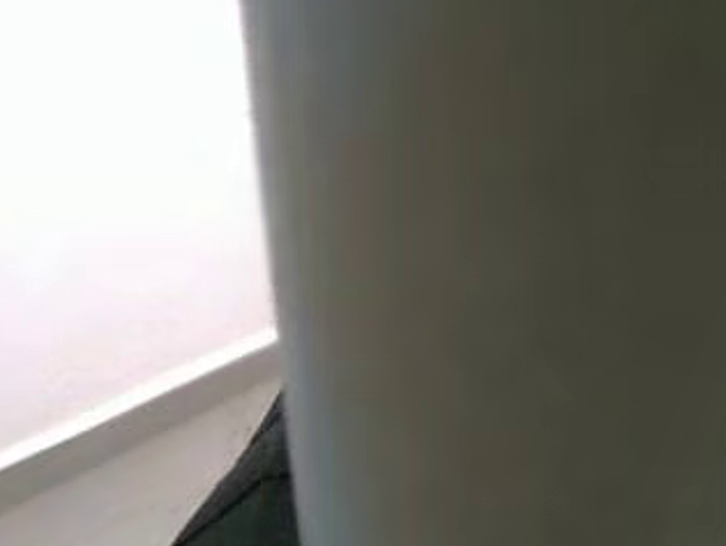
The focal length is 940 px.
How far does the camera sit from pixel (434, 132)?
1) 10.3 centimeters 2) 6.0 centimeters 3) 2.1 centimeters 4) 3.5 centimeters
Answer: 2
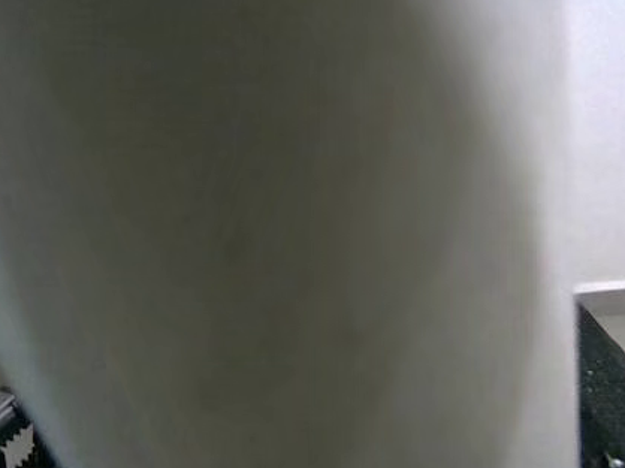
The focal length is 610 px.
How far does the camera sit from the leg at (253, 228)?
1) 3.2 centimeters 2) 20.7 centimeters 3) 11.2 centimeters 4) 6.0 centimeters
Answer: 4
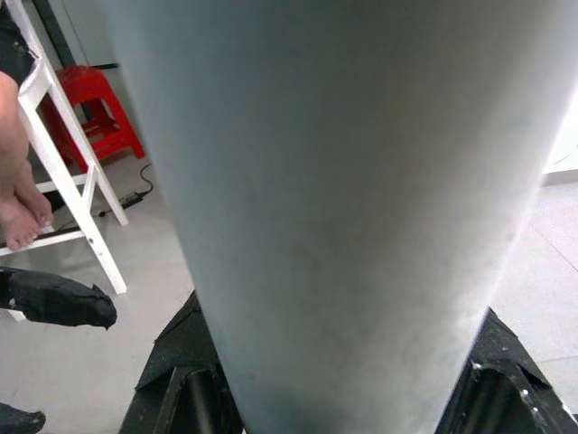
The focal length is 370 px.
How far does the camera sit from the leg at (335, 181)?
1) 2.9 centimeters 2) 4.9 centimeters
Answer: 2
